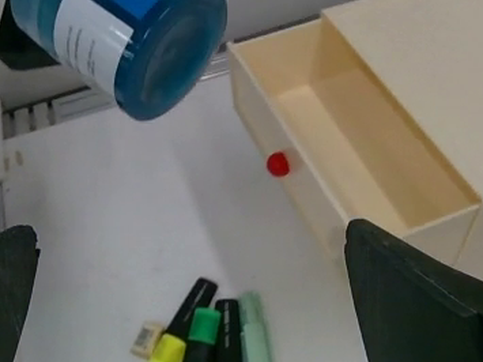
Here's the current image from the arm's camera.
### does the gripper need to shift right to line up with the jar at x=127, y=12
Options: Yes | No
No

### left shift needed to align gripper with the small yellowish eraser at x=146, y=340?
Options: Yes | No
Yes

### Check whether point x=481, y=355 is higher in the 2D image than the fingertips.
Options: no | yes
no

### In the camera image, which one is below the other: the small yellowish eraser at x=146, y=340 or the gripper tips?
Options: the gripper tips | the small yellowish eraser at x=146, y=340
the small yellowish eraser at x=146, y=340

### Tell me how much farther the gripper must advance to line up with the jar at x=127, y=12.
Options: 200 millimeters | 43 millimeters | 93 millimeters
93 millimeters

